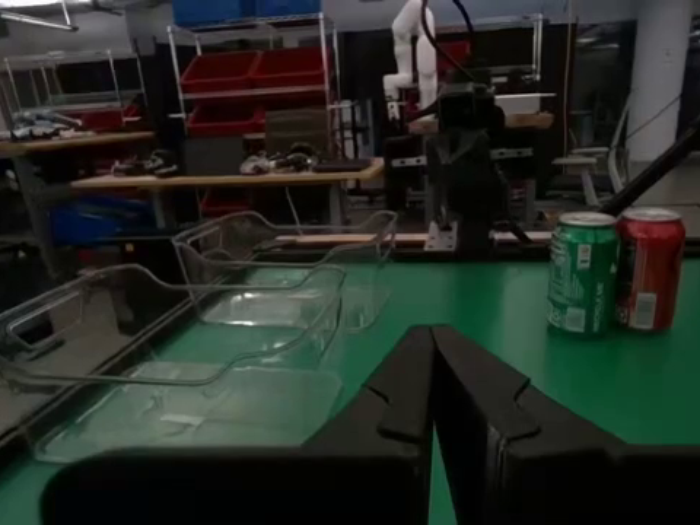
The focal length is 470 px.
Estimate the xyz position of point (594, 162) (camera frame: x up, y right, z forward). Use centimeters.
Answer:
(64.9, 158.7, 294.9)

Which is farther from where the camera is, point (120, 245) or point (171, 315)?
point (120, 245)

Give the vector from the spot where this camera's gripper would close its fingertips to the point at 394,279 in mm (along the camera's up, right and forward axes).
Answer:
(-5, 49, 599)

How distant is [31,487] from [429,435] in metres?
0.411

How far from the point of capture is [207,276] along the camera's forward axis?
65.8cm

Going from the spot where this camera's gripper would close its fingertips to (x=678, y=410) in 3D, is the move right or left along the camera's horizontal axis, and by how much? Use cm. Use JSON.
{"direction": "right", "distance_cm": 25.2}

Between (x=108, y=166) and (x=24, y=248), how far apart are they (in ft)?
4.326

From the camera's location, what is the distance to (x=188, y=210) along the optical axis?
392.8 centimetres

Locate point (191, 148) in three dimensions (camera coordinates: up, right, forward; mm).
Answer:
(683, -939, 2898)

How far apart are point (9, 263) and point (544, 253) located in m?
2.817

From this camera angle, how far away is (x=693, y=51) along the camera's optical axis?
13.409 ft

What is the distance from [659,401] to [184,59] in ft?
14.132

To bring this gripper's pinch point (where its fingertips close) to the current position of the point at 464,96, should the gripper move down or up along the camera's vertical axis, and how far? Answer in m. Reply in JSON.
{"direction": "up", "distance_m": 0.221}

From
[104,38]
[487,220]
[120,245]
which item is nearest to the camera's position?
[487,220]

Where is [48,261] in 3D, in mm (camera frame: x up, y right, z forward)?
(4, -1986, 3260)

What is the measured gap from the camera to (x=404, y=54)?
8.731 ft

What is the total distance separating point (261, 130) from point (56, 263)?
5.578 ft

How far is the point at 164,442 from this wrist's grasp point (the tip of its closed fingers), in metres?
0.356

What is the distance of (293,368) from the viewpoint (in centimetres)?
47.5

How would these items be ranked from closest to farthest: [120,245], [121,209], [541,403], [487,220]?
[541,403]
[487,220]
[120,245]
[121,209]

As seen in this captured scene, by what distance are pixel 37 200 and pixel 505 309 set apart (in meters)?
3.491

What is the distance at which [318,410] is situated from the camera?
1.368 ft

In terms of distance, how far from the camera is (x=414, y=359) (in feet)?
0.278

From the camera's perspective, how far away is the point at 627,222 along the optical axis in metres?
0.464

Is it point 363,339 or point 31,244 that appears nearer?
point 363,339

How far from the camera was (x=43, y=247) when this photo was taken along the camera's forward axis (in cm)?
322.9

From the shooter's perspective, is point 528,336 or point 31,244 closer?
point 528,336
